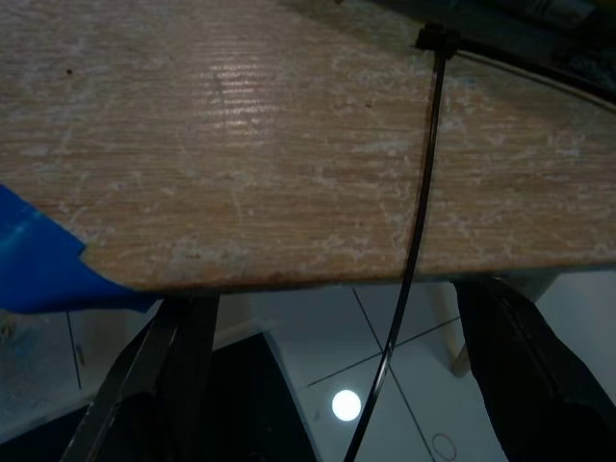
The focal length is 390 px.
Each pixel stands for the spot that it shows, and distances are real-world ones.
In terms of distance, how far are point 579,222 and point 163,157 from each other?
100mm

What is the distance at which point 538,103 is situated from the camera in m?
0.106

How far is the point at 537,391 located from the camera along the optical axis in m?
0.069

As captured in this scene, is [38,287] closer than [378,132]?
Yes

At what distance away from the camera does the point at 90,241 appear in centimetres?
7.7

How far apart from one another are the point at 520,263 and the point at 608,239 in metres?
0.024

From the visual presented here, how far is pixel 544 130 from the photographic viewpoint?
0.104 meters

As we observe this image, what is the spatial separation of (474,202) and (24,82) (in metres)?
0.117

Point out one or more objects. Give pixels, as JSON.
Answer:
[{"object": "black cable tie", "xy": [416, 231]}]

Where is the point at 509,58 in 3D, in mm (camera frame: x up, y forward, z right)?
(47, 108, 57)

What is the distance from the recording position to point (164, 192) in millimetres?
85

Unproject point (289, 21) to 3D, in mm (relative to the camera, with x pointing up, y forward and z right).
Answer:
(66, 124, -5)

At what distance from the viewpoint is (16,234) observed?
77mm

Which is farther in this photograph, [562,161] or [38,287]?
[562,161]

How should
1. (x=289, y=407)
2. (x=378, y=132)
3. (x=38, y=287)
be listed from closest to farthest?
(x=38, y=287) → (x=378, y=132) → (x=289, y=407)

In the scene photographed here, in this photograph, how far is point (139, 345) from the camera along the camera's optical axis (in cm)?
7.8

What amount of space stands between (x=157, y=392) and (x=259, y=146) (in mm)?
58

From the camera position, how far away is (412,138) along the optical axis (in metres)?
0.095
